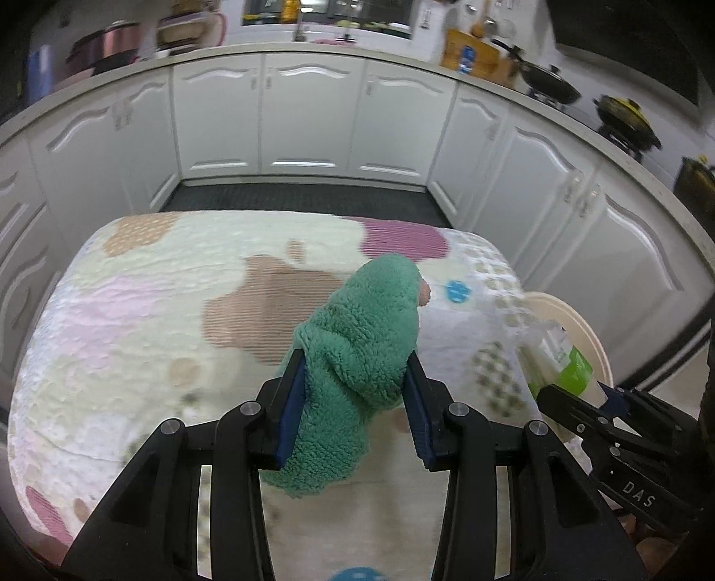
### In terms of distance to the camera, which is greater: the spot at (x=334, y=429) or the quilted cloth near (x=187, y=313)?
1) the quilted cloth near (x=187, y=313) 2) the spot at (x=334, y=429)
1

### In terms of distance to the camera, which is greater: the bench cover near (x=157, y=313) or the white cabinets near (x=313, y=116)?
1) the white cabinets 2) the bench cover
1

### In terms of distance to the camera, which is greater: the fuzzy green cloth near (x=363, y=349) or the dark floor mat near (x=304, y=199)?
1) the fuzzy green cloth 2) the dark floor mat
2

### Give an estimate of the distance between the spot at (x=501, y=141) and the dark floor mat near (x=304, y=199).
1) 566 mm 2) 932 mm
2

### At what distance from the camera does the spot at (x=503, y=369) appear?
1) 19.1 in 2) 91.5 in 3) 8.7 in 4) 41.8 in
3

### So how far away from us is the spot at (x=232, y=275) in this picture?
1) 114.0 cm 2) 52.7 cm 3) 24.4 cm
3

